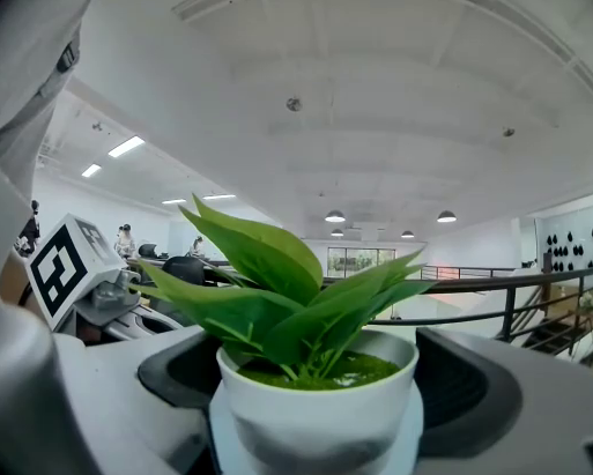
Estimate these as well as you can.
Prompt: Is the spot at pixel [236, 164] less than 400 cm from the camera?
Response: yep

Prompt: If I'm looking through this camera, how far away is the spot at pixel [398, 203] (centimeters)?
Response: 554.8 cm

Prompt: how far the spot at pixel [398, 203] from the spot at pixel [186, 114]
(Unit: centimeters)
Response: 626.5 cm

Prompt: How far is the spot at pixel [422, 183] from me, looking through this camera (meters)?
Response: 4.132 m

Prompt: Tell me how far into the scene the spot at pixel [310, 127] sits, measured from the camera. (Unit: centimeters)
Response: 316.9 cm

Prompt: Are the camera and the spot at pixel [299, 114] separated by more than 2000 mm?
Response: yep

